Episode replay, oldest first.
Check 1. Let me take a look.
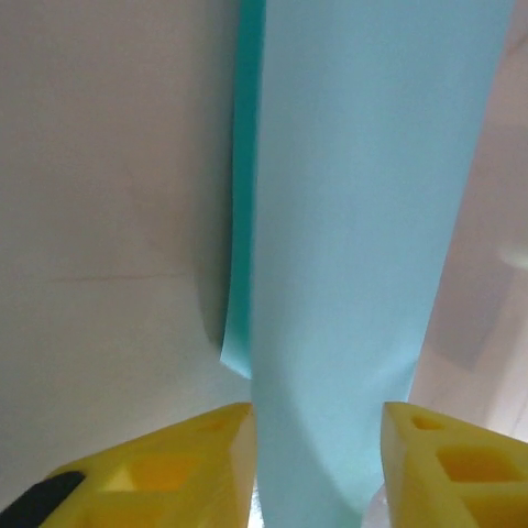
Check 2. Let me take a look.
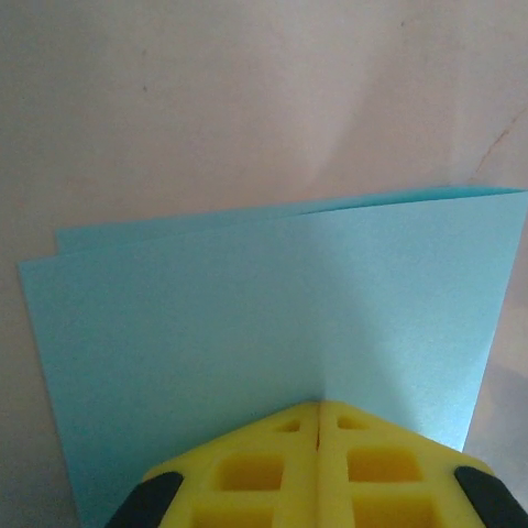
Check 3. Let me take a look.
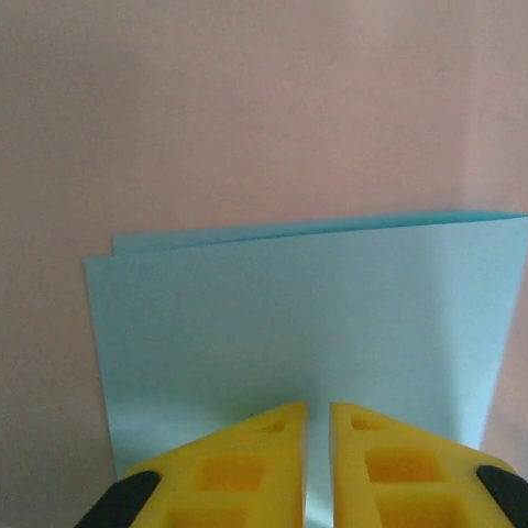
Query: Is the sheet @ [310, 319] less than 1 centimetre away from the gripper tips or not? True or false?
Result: false
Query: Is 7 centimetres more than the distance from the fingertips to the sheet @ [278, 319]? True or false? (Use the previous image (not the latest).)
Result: true
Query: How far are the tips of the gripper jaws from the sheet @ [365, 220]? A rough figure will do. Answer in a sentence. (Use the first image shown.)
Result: From the end effector fingertips to the sheet @ [365, 220] it is 6 centimetres.
